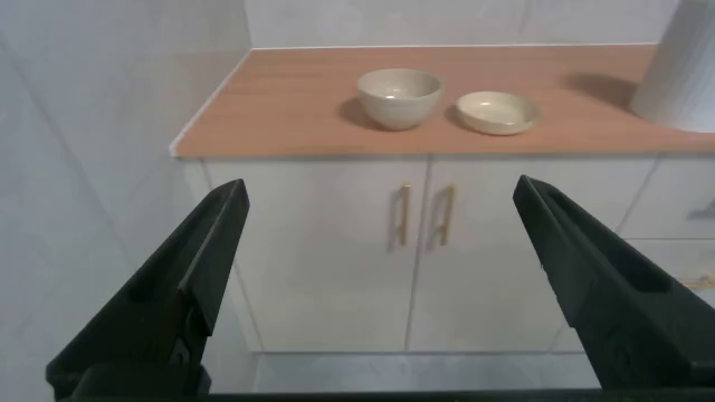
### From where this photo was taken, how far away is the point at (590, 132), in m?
0.589 m from the camera.

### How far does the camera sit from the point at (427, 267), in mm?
It's 678 mm away.

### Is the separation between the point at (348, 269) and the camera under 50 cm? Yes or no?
No

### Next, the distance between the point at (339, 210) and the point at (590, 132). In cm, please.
I'd say 42.9 cm.

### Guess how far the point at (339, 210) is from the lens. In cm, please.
59.5 cm.

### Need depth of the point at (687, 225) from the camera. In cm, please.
Roughly 61.6 cm.

